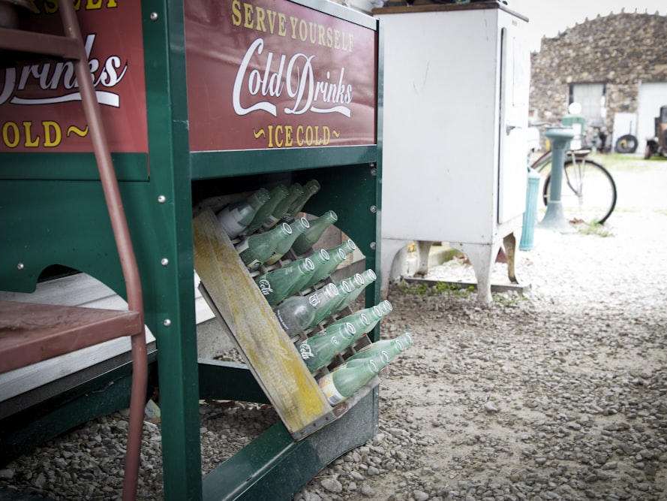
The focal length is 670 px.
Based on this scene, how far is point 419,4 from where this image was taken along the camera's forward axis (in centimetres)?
386

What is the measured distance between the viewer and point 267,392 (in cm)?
179

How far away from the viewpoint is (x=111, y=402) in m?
2.29

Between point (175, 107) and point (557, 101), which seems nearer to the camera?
point (175, 107)

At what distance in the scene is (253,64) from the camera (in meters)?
1.59

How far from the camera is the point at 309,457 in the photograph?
6.27 ft

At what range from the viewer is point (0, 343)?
42.4 inches

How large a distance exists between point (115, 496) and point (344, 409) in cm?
72

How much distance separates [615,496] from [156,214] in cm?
155

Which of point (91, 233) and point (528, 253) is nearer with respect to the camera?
point (91, 233)

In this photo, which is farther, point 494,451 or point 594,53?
point 594,53

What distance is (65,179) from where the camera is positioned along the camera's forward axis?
1423 mm

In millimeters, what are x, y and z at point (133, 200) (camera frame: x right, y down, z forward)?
(-404, -100, 1348)

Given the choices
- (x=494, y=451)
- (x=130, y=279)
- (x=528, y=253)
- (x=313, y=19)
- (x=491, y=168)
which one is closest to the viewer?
(x=130, y=279)

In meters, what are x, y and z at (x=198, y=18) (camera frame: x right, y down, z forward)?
(-0.28, -0.48, 1.39)

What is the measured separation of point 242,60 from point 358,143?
0.67 m

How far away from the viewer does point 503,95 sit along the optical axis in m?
3.80

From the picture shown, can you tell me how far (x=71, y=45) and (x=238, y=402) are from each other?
5.61 ft

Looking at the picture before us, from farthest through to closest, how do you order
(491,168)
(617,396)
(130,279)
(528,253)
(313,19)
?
(528,253)
(491,168)
(617,396)
(313,19)
(130,279)

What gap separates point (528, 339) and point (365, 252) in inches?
62.2

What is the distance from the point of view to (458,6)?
3698mm

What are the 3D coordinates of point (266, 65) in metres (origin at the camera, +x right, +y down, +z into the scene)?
(-0.16, -0.45, 1.64)

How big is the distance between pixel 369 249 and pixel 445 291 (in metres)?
2.21
